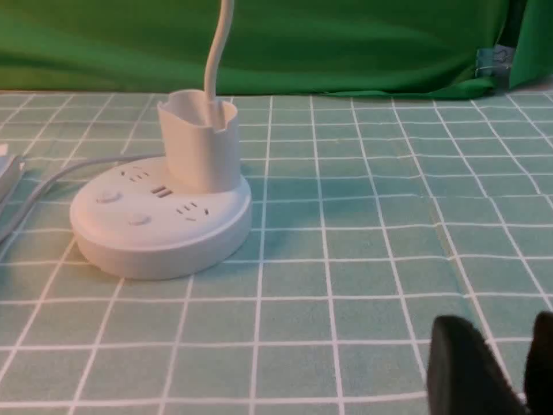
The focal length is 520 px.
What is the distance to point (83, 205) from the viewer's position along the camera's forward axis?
15.57 inches

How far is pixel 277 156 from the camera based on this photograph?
0.510m

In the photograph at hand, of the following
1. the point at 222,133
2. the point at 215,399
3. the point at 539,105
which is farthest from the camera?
the point at 539,105

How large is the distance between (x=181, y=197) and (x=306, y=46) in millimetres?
305

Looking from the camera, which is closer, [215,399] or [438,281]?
[215,399]

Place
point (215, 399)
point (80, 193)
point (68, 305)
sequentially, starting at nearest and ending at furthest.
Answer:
point (215, 399) < point (68, 305) < point (80, 193)

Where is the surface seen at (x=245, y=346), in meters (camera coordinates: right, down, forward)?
(-0.019, 0.084, 0.317)

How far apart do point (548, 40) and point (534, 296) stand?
0.389 m

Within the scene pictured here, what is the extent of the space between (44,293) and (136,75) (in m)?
0.351

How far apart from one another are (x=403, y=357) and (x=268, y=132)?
313 millimetres

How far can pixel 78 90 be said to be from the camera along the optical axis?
0.659 metres

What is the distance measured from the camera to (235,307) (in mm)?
344

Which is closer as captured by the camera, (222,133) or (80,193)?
(222,133)

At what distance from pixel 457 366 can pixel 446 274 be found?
0.941 feet

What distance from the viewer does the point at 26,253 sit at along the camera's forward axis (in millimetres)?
399

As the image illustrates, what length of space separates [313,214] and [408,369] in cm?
16.4

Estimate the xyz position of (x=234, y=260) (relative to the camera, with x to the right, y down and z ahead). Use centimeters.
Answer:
(-3.1, 3.9, 38.3)

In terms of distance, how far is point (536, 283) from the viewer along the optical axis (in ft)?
1.147

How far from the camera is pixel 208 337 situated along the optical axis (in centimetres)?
32.3

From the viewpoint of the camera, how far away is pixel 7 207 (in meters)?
0.449

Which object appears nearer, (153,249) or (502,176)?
(153,249)

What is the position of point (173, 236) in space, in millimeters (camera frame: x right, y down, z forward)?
(-70, 20, 361)

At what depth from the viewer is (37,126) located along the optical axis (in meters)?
0.578
